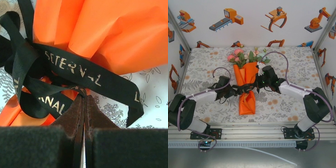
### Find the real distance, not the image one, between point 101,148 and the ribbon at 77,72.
approximately 14.8 cm

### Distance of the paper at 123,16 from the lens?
approximately 14.0 cm

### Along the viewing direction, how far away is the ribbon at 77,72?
approximately 17.9 cm

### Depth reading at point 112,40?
approximately 16.0 cm

